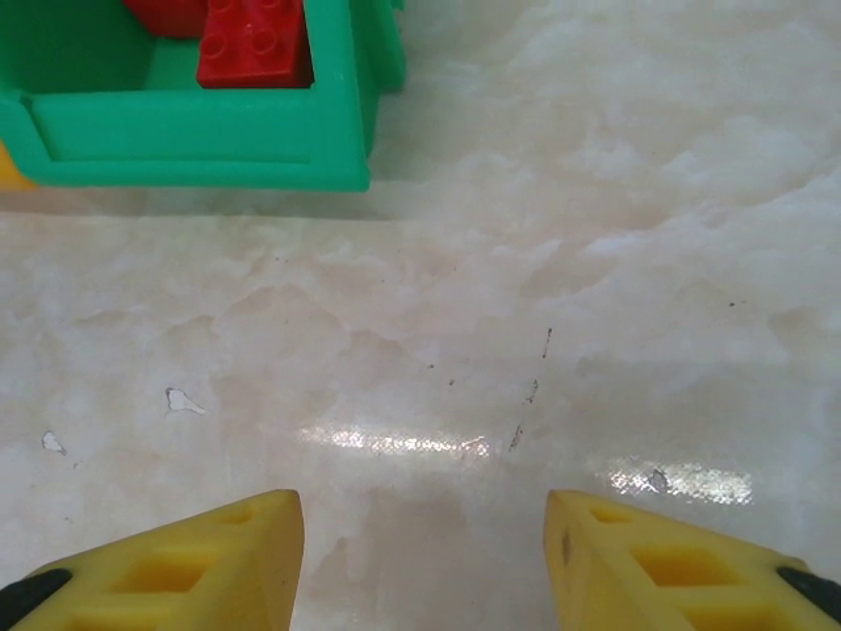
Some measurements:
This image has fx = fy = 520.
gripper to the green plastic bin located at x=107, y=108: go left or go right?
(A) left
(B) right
(A) left
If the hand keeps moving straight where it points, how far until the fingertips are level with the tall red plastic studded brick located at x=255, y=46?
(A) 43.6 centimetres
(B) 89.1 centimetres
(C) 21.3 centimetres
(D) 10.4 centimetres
(D) 10.4 centimetres
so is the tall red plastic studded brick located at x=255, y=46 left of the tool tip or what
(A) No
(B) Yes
(B) Yes
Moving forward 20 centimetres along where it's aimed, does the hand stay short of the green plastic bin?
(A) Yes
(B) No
(B) No
